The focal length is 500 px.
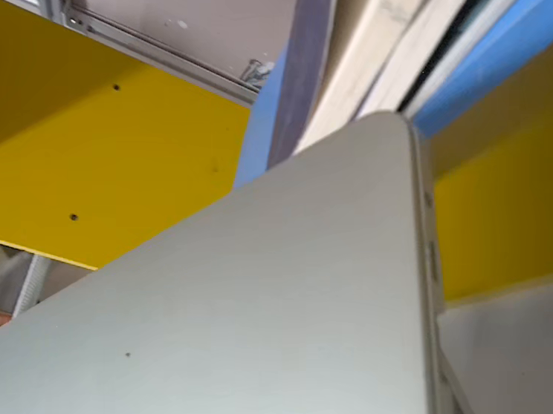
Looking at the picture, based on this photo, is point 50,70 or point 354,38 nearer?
point 354,38

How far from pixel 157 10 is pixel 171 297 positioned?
2.346 feet

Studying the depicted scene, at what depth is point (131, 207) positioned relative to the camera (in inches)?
19.24

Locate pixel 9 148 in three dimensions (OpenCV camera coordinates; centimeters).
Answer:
(-22.5, -4.1, 47.0)

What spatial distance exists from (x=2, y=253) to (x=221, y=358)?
0.612 meters

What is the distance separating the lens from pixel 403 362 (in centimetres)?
7.7

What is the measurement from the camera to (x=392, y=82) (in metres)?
0.150

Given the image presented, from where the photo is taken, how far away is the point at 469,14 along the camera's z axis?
13.9 cm

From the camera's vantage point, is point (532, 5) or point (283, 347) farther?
point (532, 5)

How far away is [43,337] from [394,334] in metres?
0.169

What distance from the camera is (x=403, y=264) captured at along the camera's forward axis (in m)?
0.084

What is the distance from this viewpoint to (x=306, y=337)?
9.4 centimetres

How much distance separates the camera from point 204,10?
0.762 metres

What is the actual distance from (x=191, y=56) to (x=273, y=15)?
17.6 centimetres

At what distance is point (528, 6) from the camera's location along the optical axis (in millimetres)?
123

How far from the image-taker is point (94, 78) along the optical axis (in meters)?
0.514

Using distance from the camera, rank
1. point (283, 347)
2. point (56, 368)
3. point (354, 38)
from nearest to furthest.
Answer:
point (283, 347) → point (354, 38) → point (56, 368)

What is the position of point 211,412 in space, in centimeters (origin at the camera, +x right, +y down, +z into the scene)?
(-1.4, 4.3, 10.7)

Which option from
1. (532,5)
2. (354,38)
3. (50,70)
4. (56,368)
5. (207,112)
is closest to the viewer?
(532,5)

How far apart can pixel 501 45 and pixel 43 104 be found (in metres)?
0.446

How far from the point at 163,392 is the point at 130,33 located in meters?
0.798

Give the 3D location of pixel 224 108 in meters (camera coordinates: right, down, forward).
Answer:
(-0.050, -0.091, 0.551)
